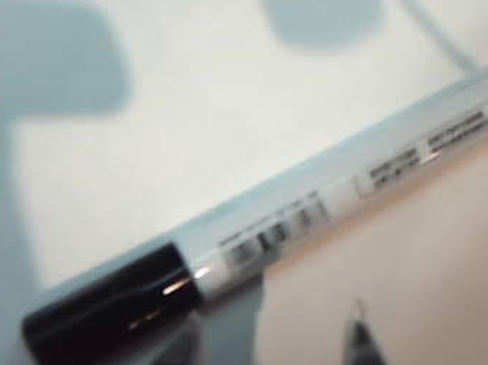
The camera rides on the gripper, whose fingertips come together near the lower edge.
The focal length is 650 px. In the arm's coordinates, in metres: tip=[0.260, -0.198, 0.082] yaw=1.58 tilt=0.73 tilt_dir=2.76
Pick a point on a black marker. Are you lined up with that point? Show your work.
Black marker: at (298, 207)
Where the gripper would land, going straight down: (225, 300)
Error right in the picture ≈ 0.014 m
Error up in the picture ≈ 0.019 m
Picture right, in the arm's axes = (cos(yaw), sin(yaw)) = (cos(1.58), sin(1.58)) = (-0.009, 1.000)
Picture up, in the arm's axes = (-sin(yaw), cos(yaw)) = (-1.000, -0.009)
Move = error right × picture right + error up × picture up = 0.014 × (-0.009, 1.000) + 0.019 × (-1.000, -0.009) = (-0.019, 0.014) m
Goal = tip + move = (0.260, -0.198) + (-0.019, 0.014) = (0.241, -0.184) m
Length of the move = √((-0.019)² + 0.014²) = 0.024 m
Lined up (within 0.02 m)? 0.024 ≥ 0.02, so no
